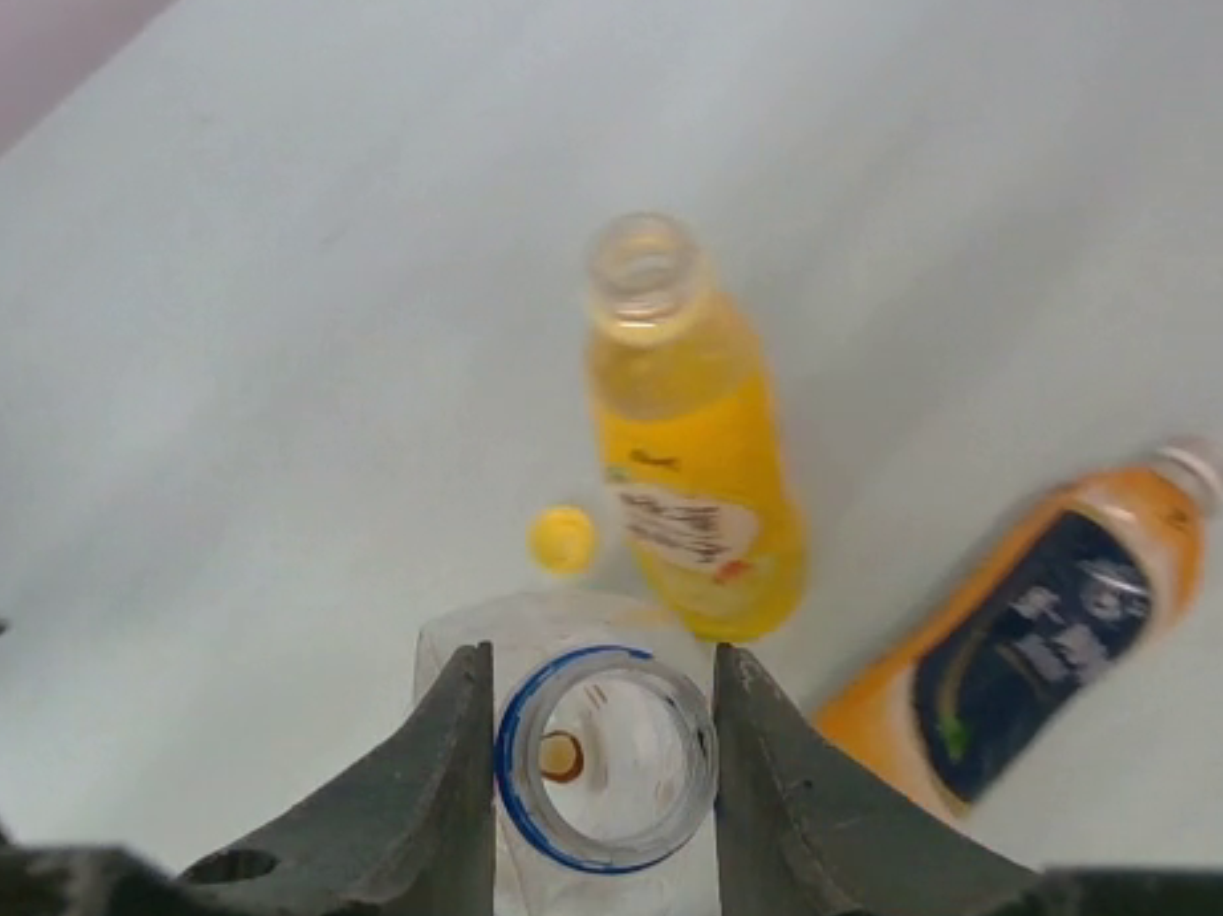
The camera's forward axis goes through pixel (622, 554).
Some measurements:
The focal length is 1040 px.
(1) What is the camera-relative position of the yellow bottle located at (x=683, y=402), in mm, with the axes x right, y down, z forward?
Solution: (16, -40, 278)
